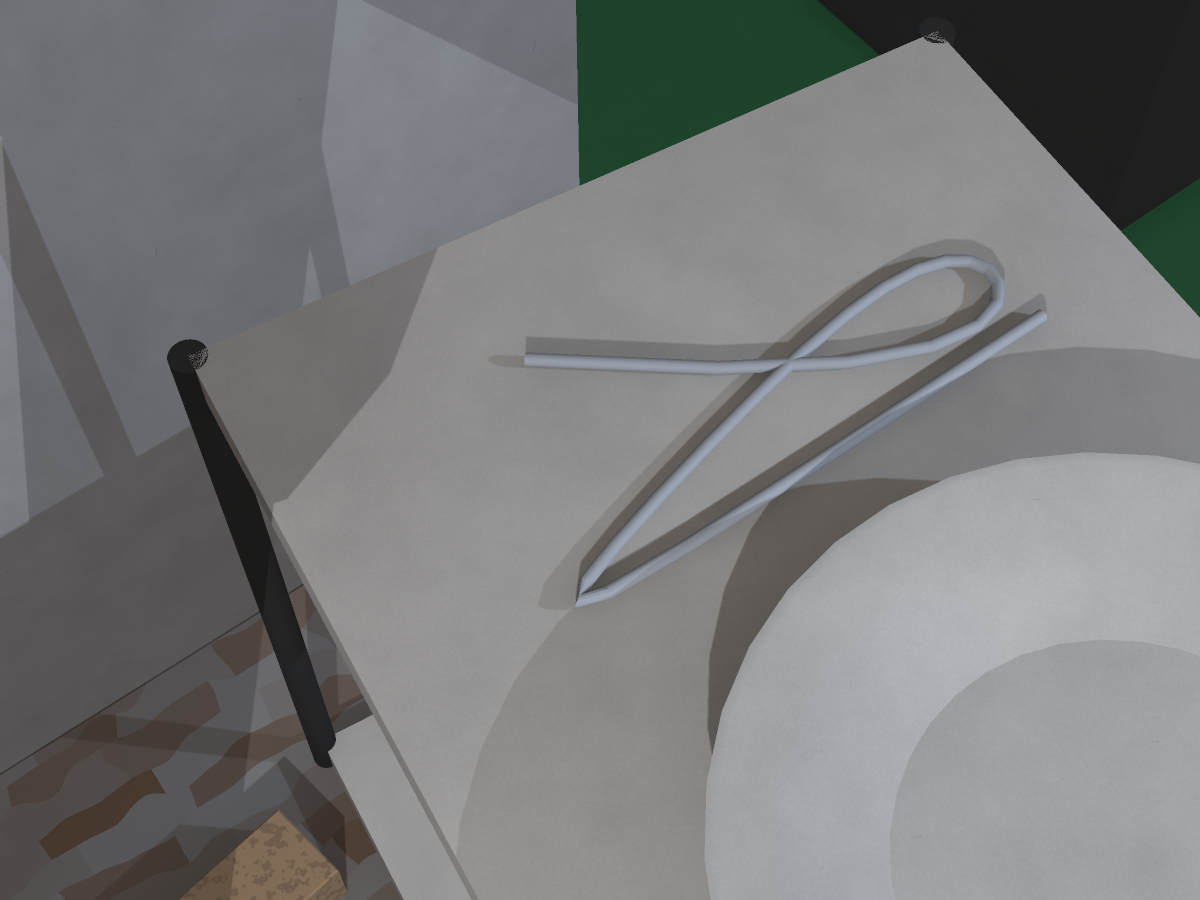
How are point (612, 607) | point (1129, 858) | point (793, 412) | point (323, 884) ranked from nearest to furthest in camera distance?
1. point (1129, 858)
2. point (612, 607)
3. point (793, 412)
4. point (323, 884)

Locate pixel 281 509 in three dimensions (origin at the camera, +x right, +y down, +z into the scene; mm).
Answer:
(-89, 17, 498)

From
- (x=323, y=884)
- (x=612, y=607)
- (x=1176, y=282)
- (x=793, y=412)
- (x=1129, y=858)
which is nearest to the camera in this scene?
(x=1129, y=858)

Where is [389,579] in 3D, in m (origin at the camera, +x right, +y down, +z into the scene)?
(-0.058, 0.036, 0.486)

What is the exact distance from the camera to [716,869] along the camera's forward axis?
16.53 inches

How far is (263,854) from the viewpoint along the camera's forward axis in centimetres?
73.4

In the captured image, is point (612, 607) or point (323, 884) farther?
point (323, 884)

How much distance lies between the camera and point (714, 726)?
0.463 metres

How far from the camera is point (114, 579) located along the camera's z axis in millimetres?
1217

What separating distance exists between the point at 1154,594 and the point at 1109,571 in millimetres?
13

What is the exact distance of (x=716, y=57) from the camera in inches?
88.84

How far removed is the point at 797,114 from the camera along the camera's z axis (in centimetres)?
57.6

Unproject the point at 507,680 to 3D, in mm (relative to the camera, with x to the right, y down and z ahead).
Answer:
(-25, 61, 470)

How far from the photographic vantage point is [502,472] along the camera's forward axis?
19.86 inches

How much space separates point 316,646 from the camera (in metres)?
0.819

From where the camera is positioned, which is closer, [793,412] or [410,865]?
[793,412]

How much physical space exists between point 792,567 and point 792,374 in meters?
0.064

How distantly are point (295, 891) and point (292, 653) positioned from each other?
0.358ft

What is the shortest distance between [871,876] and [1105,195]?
1.718 meters

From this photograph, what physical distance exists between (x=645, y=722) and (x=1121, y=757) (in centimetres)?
12.2

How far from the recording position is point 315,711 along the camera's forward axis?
73.7 centimetres

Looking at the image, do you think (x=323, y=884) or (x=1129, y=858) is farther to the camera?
(x=323, y=884)

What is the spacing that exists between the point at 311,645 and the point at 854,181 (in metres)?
0.378
